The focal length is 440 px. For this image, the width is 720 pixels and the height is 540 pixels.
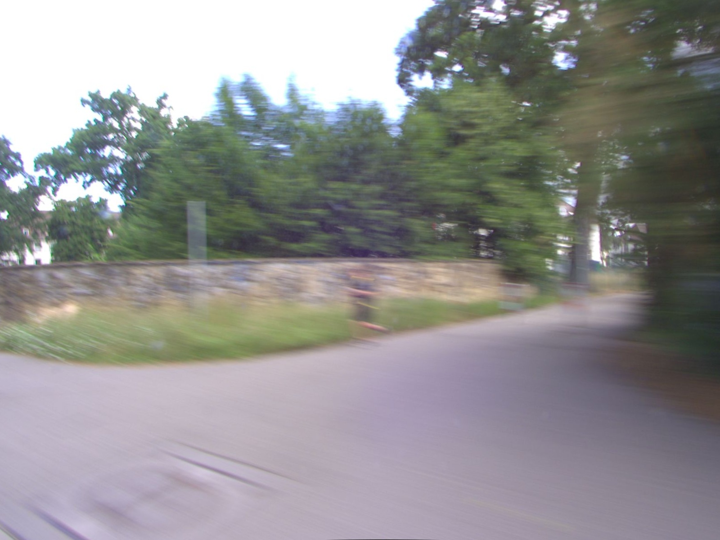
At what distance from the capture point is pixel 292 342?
27.7 ft

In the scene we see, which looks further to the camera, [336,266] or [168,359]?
[336,266]

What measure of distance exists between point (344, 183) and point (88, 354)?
904 centimetres

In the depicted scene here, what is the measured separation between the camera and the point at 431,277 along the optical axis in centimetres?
1521

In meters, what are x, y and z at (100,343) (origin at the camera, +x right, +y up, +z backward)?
(-4.81, -1.31, -8.40)

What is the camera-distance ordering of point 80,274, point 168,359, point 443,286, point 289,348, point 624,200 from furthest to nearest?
point 443,286 → point 80,274 → point 289,348 → point 168,359 → point 624,200

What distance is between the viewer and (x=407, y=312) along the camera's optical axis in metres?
10.6

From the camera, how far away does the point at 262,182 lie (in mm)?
14798

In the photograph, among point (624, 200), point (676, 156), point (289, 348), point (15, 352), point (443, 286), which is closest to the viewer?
point (676, 156)

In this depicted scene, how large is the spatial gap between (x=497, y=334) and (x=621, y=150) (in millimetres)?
5250

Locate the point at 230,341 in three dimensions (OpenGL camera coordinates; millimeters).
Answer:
(-2375, -1272, -8220)

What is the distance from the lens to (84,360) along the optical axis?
809 cm

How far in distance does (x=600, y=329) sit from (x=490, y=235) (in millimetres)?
8087

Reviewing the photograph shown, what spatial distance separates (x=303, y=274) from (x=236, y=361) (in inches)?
249

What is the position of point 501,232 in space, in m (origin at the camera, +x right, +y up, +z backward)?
(5.46, 1.37, -16.76)

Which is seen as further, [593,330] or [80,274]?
[80,274]

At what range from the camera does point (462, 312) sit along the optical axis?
12.3 m

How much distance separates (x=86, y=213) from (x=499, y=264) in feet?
281

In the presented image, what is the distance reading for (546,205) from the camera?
18119 mm

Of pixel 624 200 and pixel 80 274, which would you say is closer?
pixel 624 200

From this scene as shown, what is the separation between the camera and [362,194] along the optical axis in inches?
595

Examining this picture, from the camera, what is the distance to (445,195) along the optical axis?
1482 cm

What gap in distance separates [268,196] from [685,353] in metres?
13.1
